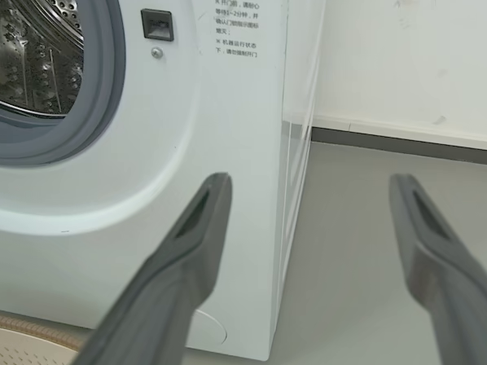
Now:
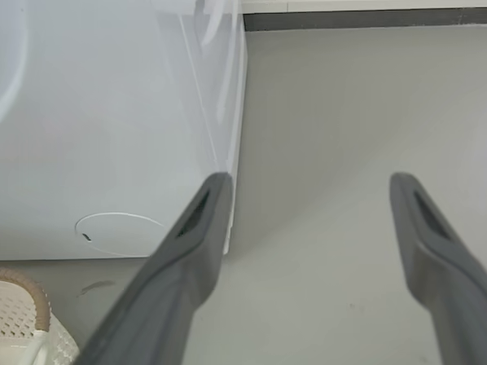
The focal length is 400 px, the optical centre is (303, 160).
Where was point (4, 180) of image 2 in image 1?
[103, 260]
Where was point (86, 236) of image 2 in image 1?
hidden
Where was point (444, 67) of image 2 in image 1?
out of view
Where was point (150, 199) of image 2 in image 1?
[219, 299]
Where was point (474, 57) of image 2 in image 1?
out of view
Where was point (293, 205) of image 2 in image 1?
[334, 320]
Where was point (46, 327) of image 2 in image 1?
out of view
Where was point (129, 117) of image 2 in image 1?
[229, 234]
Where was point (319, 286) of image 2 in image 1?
out of view
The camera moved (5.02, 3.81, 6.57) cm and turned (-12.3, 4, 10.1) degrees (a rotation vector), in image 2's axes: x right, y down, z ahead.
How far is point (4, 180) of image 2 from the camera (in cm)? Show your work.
Same point in image 1: (103, 260)
Lens distortion: too large to triangulate
Depth ≈ 38.7 cm
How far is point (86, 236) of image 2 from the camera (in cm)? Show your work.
Same point in image 1: hidden, so can't triangulate
Depth ≈ 47.5 cm
